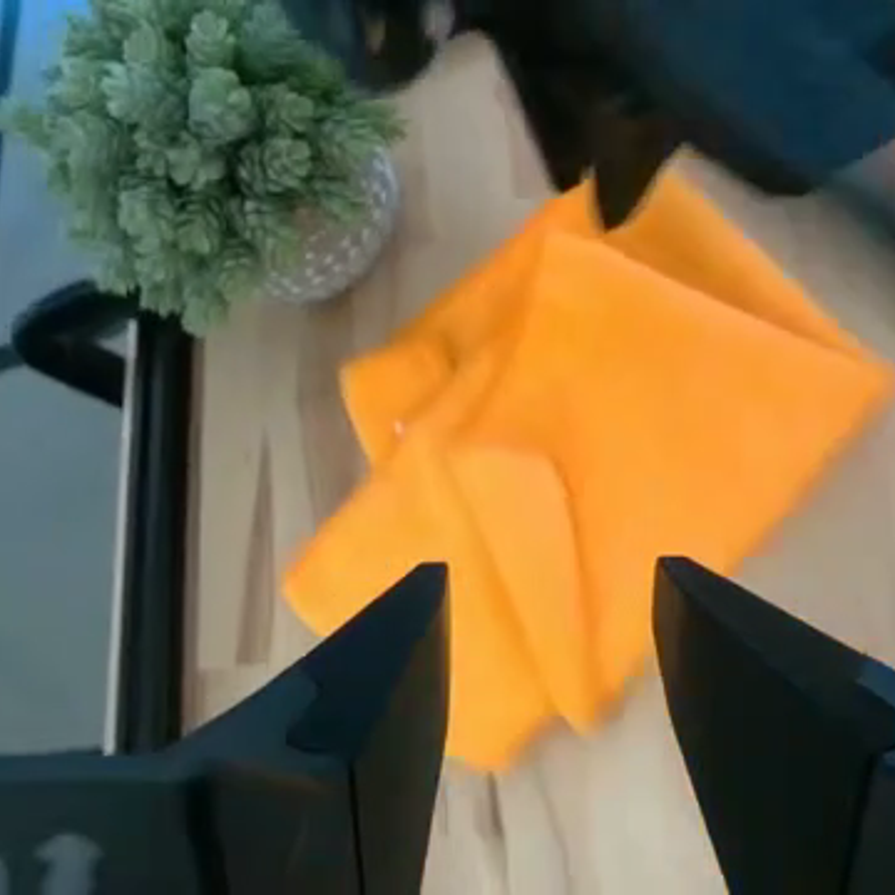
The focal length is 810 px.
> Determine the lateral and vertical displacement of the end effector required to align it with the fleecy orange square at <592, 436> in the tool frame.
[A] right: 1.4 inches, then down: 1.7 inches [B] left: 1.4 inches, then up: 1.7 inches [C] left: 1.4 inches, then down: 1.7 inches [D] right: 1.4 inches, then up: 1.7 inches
A
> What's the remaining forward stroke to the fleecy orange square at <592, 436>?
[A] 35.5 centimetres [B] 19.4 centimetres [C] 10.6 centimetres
B
